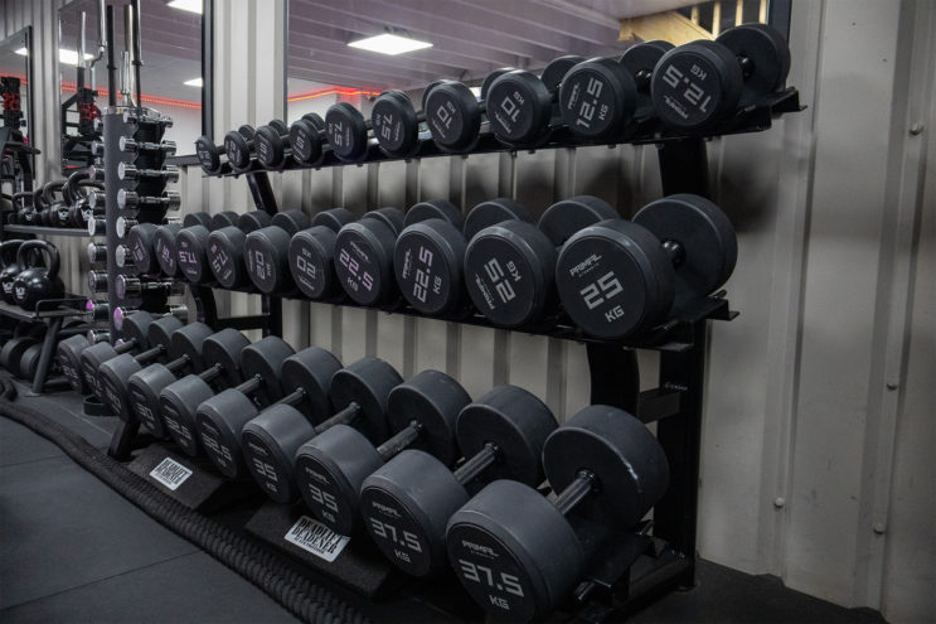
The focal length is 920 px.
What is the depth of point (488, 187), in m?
2.455
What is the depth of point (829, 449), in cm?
204.7
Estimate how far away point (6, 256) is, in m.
3.950
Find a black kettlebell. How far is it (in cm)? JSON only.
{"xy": [38, 277], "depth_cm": 358.7}
